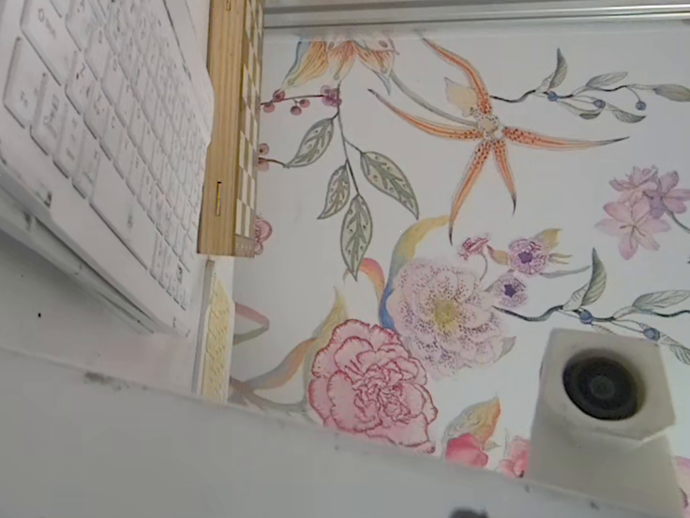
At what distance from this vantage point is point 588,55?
31.48 inches

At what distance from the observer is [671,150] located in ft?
2.601

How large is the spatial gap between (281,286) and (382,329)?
11.7 cm

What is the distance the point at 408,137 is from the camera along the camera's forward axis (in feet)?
2.574

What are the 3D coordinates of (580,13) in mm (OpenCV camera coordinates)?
(240, -255, 787)

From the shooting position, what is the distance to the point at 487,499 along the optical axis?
5.84 inches

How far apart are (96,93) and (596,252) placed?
2.209 ft

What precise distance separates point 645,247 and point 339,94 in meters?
0.342

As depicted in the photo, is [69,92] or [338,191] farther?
[338,191]

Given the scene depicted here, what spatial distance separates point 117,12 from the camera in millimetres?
203

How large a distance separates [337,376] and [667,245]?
0.353m

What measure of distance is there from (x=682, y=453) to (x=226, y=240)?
51.5cm

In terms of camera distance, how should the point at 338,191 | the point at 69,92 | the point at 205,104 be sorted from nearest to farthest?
the point at 69,92 < the point at 205,104 < the point at 338,191

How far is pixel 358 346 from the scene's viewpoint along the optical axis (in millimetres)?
760

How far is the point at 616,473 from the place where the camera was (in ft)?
0.768

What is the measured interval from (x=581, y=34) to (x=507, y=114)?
0.114 m

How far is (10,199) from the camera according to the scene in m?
0.149

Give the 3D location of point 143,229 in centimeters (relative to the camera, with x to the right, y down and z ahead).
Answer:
(-8.4, -1.1, 25.5)

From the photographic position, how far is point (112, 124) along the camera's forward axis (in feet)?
0.676

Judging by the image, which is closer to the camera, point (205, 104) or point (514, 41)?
point (205, 104)

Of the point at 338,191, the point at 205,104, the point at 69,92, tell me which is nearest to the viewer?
the point at 69,92

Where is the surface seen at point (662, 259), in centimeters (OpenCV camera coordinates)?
(29.9, -0.6, 78.2)
